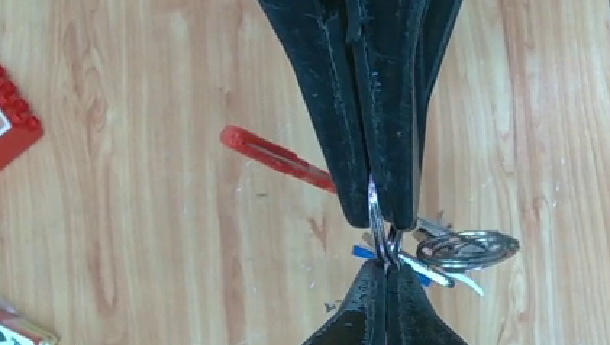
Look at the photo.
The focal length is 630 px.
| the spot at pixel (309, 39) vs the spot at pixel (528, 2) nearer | the spot at pixel (309, 39) |
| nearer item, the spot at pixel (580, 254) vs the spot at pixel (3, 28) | the spot at pixel (580, 254) |
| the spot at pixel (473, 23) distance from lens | 41.0 cm |
